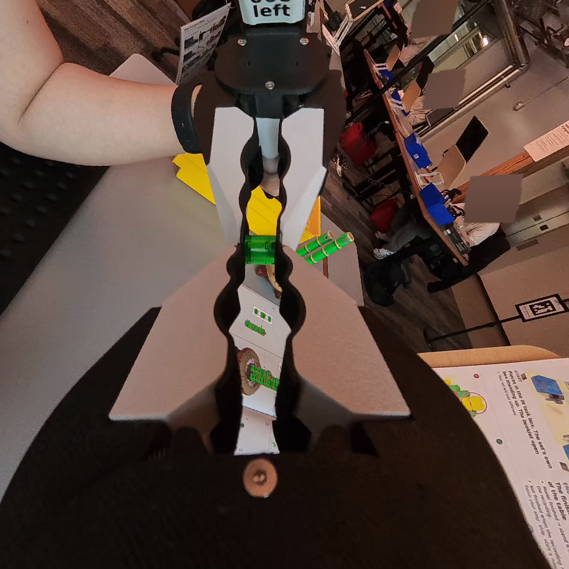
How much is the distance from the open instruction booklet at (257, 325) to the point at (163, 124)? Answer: 331 millimetres.
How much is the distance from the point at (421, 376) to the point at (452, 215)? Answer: 2728 millimetres.
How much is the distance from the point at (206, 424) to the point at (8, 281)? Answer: 311 millimetres.
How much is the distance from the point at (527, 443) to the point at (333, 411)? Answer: 477 millimetres.
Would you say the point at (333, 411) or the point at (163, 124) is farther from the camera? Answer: The point at (163, 124).
